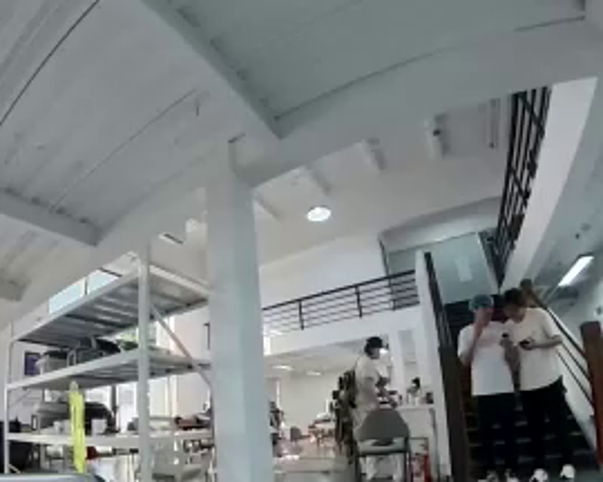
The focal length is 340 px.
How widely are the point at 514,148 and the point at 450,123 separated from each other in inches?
113.17

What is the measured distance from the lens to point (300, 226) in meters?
8.633

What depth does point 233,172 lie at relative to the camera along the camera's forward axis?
2.151 m

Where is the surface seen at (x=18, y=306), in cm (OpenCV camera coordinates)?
(-341.1, 58.3, 326.4)

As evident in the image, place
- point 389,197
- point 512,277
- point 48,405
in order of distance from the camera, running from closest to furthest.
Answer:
point 48,405
point 512,277
point 389,197

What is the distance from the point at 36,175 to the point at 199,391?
6102mm

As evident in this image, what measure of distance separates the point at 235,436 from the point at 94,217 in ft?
7.332

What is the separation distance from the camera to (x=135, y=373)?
1866 mm

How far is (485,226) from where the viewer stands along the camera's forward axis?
7.956 meters

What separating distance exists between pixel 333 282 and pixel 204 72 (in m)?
6.636

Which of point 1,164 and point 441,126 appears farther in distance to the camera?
point 441,126

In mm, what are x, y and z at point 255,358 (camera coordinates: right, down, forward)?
(-237, 606, 1683)

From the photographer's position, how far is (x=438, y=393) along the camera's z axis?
278.6 cm

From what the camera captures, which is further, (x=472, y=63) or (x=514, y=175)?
(x=514, y=175)

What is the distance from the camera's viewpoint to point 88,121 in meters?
1.843

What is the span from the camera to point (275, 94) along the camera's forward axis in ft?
6.507

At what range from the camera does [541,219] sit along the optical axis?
3.214 meters

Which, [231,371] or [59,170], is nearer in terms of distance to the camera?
[231,371]

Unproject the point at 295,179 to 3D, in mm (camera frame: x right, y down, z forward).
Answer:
(-114, -1354, 7720)

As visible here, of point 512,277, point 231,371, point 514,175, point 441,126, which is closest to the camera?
point 231,371

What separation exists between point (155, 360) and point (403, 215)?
6944 millimetres

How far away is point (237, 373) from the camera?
1540 mm

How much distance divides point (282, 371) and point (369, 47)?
269.69 inches
